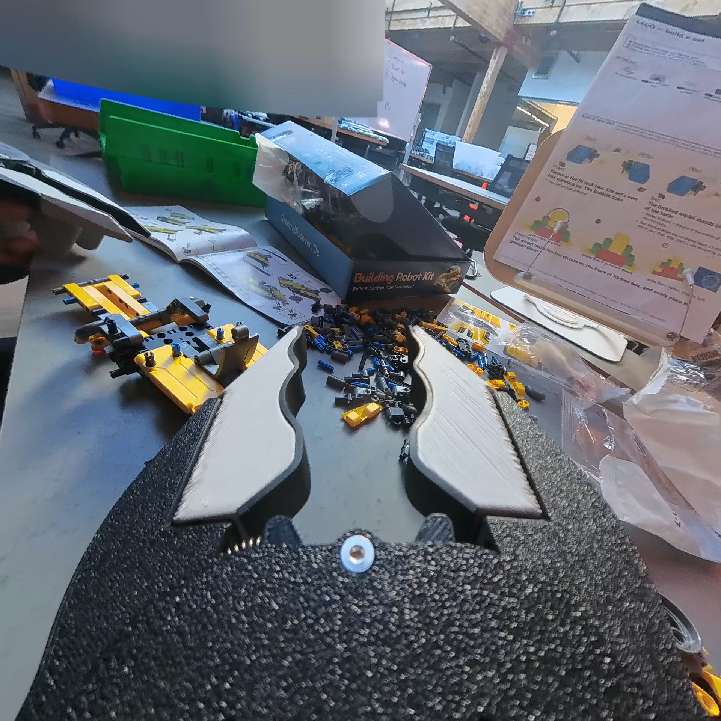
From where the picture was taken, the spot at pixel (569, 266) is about 17.1 in away.
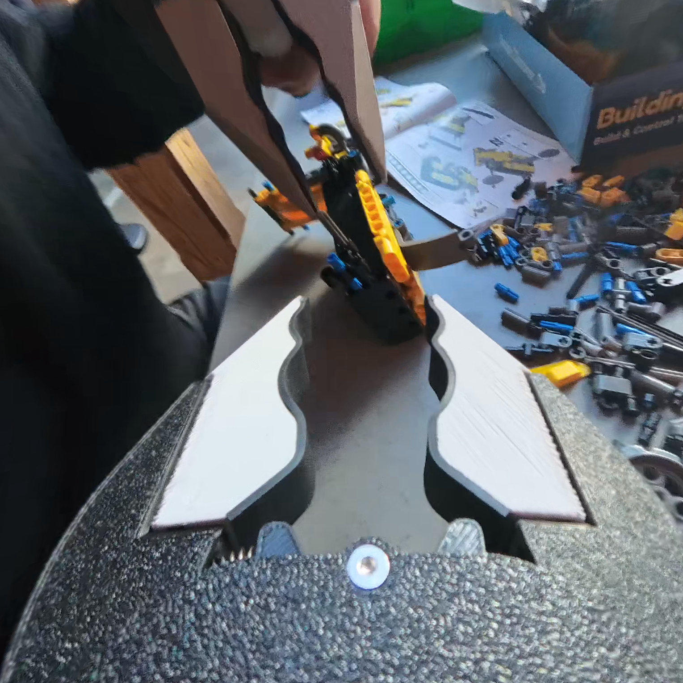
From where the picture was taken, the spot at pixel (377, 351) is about 8.8 in away.
